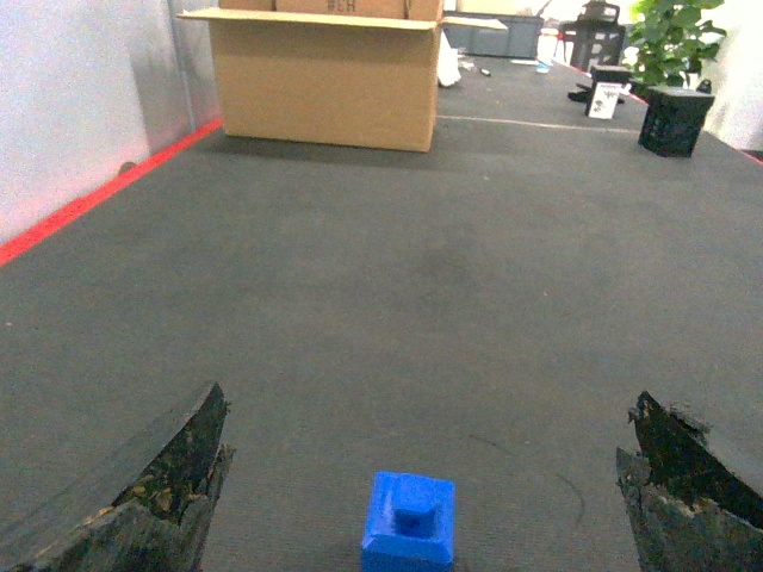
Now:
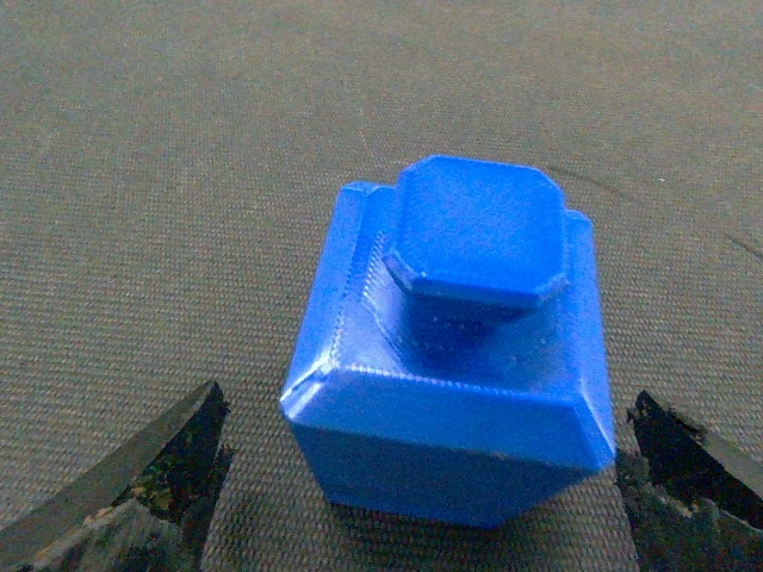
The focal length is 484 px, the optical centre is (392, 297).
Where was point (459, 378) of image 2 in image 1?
[412, 539]
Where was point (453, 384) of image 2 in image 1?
[408, 537]
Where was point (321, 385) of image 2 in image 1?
[373, 538]
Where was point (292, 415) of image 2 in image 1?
[365, 546]
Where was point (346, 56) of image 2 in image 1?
[366, 367]
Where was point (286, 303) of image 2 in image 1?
[343, 512]
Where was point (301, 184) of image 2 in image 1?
[346, 447]
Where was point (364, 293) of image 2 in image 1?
[384, 512]
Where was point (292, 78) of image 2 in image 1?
[338, 382]
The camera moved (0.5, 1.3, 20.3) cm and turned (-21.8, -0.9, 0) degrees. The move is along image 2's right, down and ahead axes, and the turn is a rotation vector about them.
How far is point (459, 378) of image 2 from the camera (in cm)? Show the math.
In image 1: (412, 539)
Lens distortion: small
Without the rotation = (412, 539) rotated by (21.8, 0.9, 0) degrees = (417, 337)
Shift in x = 417 - 459 = -42 px
Pixels from centre = 417 - 392 = 25 px
Depth = (focal length × move right - pixels from centre × move ahead) / shift = (484 × 0.5 - 25 × 20.3) / (-42) = (242 - 507.5) / (-42) = -265.5 / (-42) = 6.3 cm
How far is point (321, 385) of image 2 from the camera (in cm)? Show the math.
In image 1: (373, 538)
Lens distortion: small
Without the rotation = (373, 538) rotated by (21.8, 0.9, 0) degrees = (382, 336)
Shift in x = 382 - 321 = 61 px
Pixels from centre = 382 - 392 = -10 px
Depth = (focal length × move right - pixels from centre × move ahead) / shift = (484 × 0.5 - (-10) × 20.3) / 61 = (242 - (-203)) / 61 = 445 / 61 = 7.3 cm
